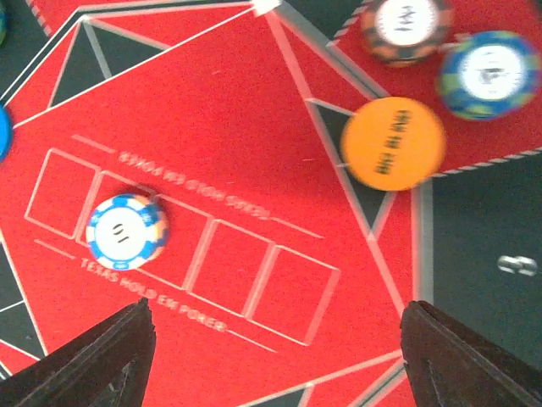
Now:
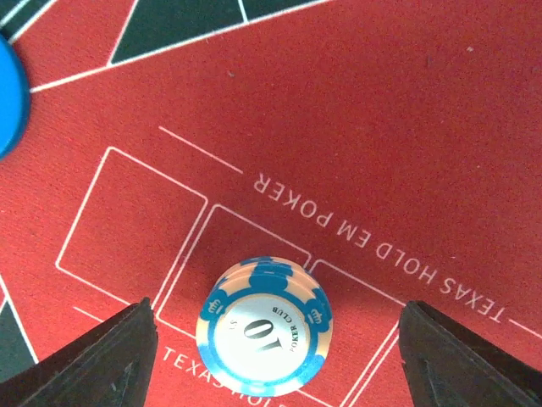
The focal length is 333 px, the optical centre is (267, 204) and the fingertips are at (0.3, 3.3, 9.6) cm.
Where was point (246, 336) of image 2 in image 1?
[112, 233]
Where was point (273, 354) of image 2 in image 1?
[126, 243]
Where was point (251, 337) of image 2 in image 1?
[114, 234]
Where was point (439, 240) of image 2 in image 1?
[220, 174]
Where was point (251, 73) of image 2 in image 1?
[114, 102]
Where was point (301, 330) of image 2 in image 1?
[138, 226]
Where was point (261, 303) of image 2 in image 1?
[117, 213]
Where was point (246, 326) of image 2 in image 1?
[111, 228]
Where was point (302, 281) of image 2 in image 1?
[140, 201]
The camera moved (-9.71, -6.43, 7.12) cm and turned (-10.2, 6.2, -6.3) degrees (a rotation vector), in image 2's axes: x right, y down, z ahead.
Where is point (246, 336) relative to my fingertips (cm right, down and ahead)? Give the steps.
In image 1: (112, 233)
Lens distortion: small
Without the rotation = (112, 233) rotated by (10.2, -6.2, 6.3) degrees = (66, 153)
Shift in y = 153 − 336 = -183 px
Pixels from centre = 153 − 204 = -51 px
Depth = (focal length × move down − pixels from centre × move ahead) ÷ shift = (333 × (-6.43) − (-51) × 7.12) ÷ (-183) = (-2141.19 − (-363.12)) ÷ (-183) = -1778.07 ÷ (-183) = 9.7 cm
Right of the camera = (x − centre x) × depth ÷ focal length = (246 − 267) × 9.7 ÷ 333 = -0.6 cm
Down from the camera = (y − centre y) × depth ÷ focal length = (336 − 204) × 9.7 ÷ 333 = 3.8 cm
Offset = (right, down, depth) − fingertips = (-0.6, 3.8, 9.7) − (0.3, 3.3, 9.6) = (-0.9, 0.5, 0.1) cm
Would closing now pinch that exact spot? yes
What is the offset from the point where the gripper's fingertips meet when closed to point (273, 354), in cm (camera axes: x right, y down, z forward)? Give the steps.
In image 1: (126, 243)
Lens distortion: small
Without the rotation = (126, 243) rotated by (10.2, -6.2, 6.3) degrees = (81, 165)
Shift in x = 81 − 273 = -192 px
Pixels from centre = 81 − 267 = -186 px
Depth = (focal length × move right − pixels from centre × move ahead) ÷ shift = (333 × (-9.71) − (-186) × 7.12) ÷ (-192) = (-3233.43 − (-1324.32)) ÷ (-192) = -1909.11 ÷ (-192) = 9.9 cm
Right of the camera = (x − centre x) × depth ÷ focal length = (273 − 267) × 9.9 ÷ 333 = 0.2 cm
Down from the camera = (y − centre y) × depth ÷ focal length = (354 − 204) × 9.9 ÷ 333 = 4.5 cm
Offset = (right, down, depth) − fingertips = (0.2, 4.5, 9.9) − (0.3, 3.3, 9.6) = (-0.1, 1.2, 0.3) cm
Would closing now pinch that exact spot? maybe
